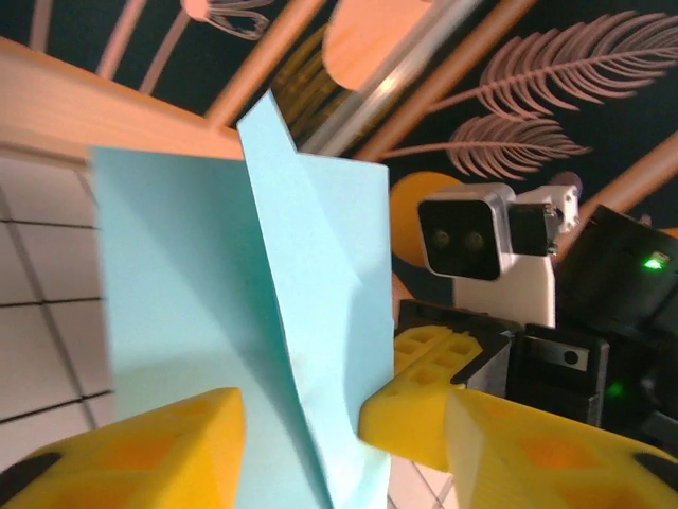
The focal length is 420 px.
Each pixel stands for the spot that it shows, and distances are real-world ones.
dist pixel [325, 192] to pixel [122, 232]? Reply in plain English.

A string stretched from pixel [325, 192] to pixel [122, 232] would measure 56 mm.

what's the gap in depth from pixel [193, 455] to pixel [521, 354]
Reply in plain English.

Relative to pixel [193, 455], pixel [521, 354] is further back by 128 mm.

Does pixel [325, 192] appear deeper in the image than pixel [446, 79]?

No

